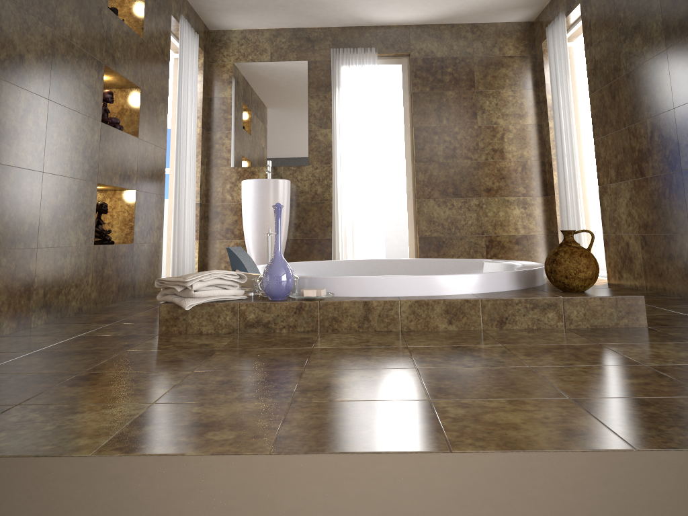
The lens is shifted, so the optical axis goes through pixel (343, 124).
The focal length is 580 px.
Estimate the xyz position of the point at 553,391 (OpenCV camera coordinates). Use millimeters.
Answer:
(522, 664, 1445)

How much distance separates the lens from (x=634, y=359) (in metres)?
1.77

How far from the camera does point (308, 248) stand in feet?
18.3

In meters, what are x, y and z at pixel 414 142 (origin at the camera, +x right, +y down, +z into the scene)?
(0.70, 0.18, 5.75)

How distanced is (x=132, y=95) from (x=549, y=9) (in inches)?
149

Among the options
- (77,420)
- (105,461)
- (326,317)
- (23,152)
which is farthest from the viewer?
(23,152)

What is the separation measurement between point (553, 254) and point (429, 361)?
103 cm

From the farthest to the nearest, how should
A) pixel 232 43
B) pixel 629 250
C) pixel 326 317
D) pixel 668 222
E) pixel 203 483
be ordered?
1. pixel 232 43
2. pixel 629 250
3. pixel 668 222
4. pixel 326 317
5. pixel 203 483

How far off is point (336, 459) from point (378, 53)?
508 cm

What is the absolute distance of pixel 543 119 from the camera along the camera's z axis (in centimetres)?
569

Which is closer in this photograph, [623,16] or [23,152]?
[23,152]

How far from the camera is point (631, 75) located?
3.86m

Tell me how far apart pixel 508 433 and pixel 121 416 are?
84 cm

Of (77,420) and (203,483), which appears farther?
(77,420)

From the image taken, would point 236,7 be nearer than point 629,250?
No

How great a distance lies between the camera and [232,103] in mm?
5876

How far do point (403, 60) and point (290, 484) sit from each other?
17.3 ft

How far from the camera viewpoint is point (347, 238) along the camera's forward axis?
555 centimetres

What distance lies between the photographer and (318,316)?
240 centimetres

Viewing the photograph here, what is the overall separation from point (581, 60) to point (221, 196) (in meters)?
3.71

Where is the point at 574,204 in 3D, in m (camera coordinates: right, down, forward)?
(1.92, 0.67, 4.83)

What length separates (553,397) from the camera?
4.57 feet

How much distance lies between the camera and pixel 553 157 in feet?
18.0
